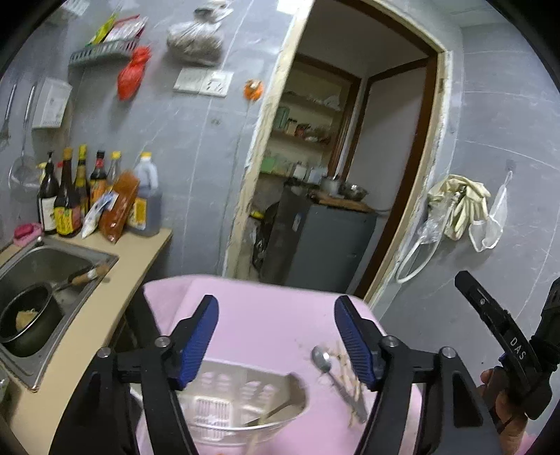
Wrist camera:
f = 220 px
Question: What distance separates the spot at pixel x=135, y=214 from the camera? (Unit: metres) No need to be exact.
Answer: Somewhere near 0.54 m.

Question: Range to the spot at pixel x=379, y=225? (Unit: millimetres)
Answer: Maybe 1240 mm.

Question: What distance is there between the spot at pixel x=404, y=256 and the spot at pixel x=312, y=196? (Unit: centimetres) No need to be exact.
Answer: I'd say 62 cm.

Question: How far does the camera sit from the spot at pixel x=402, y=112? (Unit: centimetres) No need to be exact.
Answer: 105 cm.

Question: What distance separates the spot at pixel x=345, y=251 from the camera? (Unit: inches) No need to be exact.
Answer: Roughly 51 in from the viewpoint.

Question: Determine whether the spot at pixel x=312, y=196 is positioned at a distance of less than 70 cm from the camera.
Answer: no

